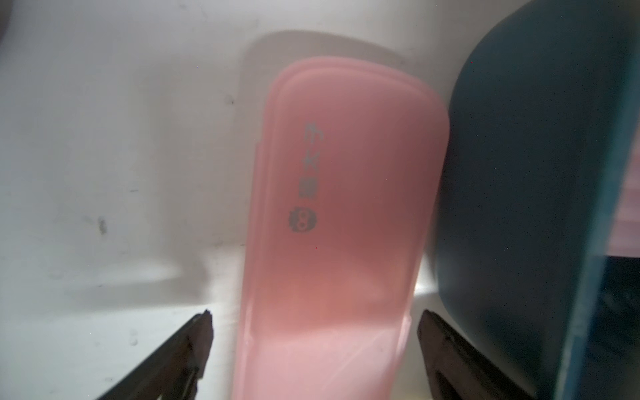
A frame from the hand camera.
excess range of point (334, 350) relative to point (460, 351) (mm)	28
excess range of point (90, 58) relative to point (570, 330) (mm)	30
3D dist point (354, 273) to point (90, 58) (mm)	124
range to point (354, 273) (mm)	94
